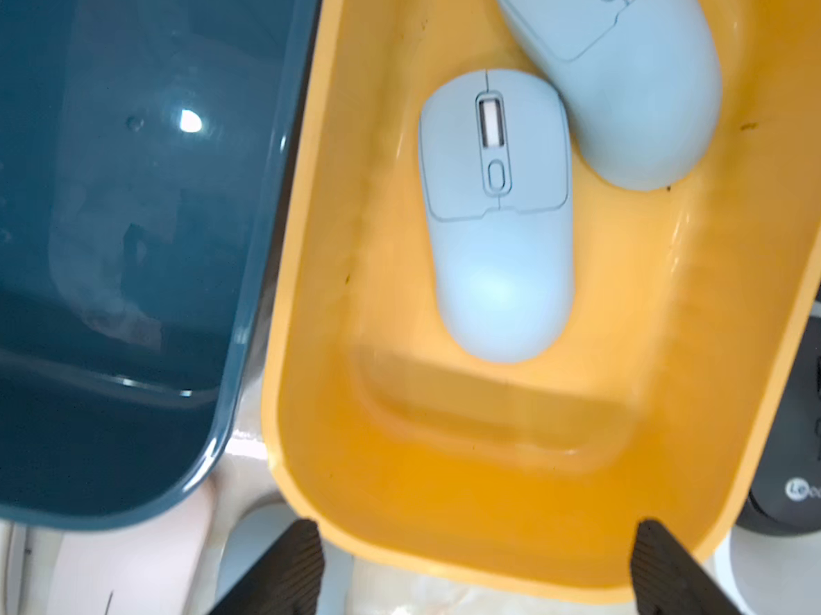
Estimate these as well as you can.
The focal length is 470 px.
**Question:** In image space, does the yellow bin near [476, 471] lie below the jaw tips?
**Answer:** No.

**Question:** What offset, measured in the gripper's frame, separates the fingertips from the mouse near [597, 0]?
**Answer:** 3.8 cm to the right, 10.0 cm up and 12.1 cm forward from the fingertips.

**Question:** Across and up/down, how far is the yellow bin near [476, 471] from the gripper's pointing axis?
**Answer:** The in-plane displacement from the gripper axis to the yellow bin near [476, 471] amounts to 0.3 cm to the left and 7.0 cm down.

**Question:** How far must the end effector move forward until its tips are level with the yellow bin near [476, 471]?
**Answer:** About 8.9 cm along the axis.

